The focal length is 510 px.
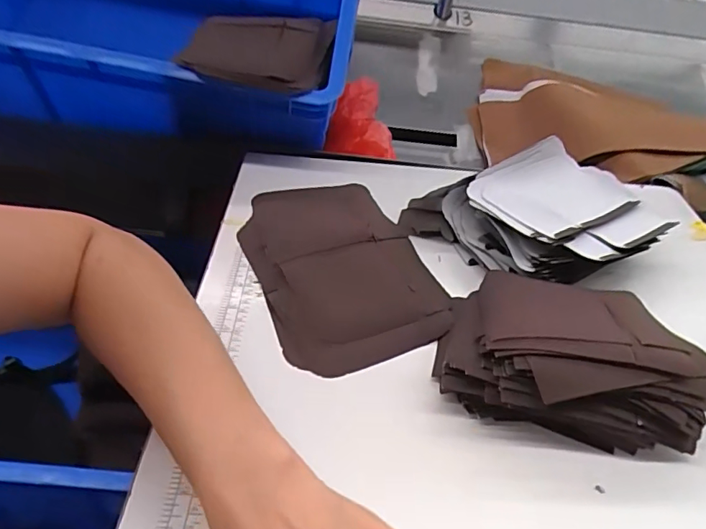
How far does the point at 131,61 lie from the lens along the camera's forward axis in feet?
1.719

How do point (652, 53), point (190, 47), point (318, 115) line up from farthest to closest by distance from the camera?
1. point (652, 53)
2. point (190, 47)
3. point (318, 115)

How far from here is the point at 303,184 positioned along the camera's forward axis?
1.816 ft

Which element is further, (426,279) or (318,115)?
(318,115)

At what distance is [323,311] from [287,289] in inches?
1.69

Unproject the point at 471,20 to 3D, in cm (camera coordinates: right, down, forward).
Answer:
(19.7, -40.4, 84.8)

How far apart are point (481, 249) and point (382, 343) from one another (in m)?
0.149

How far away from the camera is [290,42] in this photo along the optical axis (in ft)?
1.925

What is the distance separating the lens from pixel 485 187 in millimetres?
494

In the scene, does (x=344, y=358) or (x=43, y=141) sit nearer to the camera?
(x=344, y=358)

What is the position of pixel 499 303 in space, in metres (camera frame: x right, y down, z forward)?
(0.113, 0.030, 0.396)

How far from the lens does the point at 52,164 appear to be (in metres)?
0.720

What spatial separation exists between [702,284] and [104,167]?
0.736m

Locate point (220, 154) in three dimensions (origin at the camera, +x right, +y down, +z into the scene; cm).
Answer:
(-16.2, -13.5, 62.6)

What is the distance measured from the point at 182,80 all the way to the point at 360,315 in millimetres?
328

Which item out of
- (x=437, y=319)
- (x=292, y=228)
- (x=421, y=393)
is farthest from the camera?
(x=292, y=228)

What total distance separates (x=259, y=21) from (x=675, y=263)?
1.688ft

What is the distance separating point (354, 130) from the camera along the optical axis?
64.1 cm

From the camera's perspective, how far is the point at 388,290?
16.75 inches

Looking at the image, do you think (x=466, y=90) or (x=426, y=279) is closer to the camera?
(x=426, y=279)

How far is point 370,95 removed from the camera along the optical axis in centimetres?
67.9

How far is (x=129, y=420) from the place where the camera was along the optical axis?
680 millimetres

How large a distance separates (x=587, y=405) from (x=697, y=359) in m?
0.088
